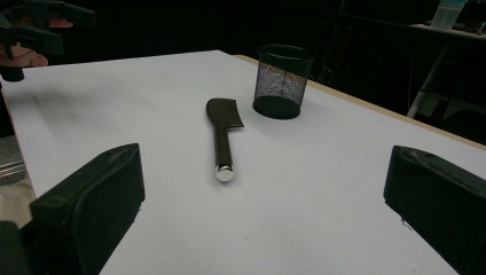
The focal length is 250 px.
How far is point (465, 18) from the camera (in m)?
1.163
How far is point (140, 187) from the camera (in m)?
0.081
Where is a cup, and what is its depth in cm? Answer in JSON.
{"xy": [285, 60], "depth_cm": 35.0}
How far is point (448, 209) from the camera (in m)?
0.066
